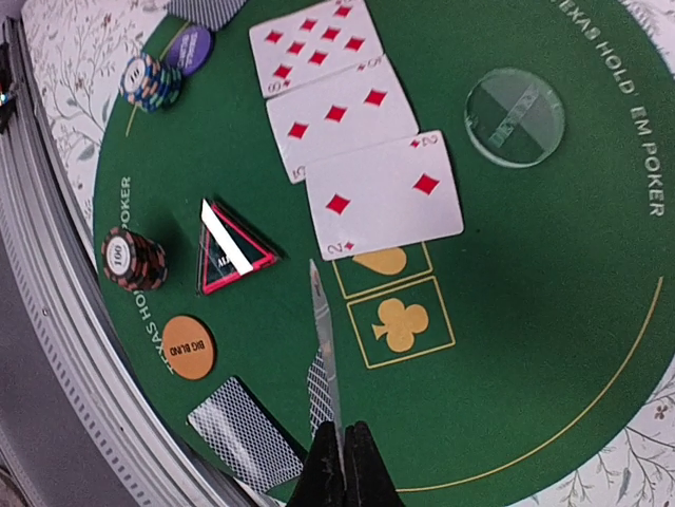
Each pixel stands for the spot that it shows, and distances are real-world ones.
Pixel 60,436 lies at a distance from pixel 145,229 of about 318 mm.
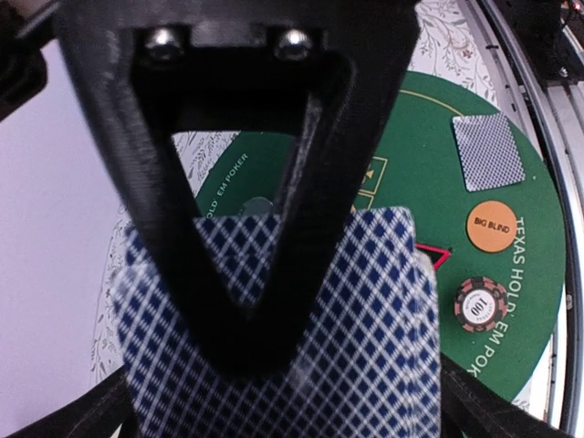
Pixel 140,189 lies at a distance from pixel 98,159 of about 662 mm.
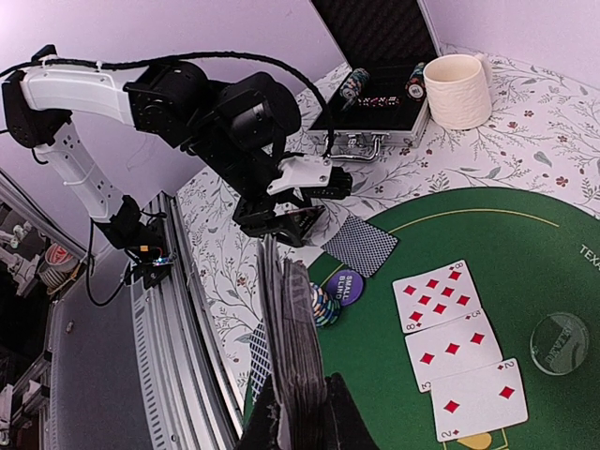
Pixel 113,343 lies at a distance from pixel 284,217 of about 443 mm.
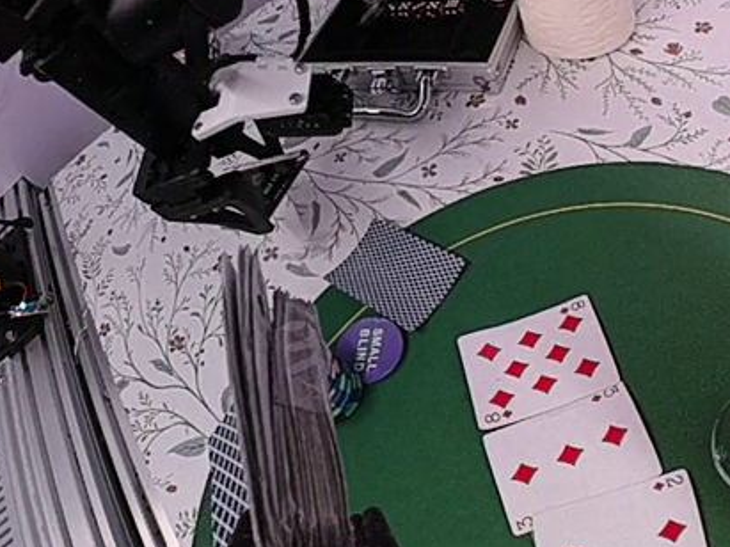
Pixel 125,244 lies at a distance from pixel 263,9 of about 368 mm.
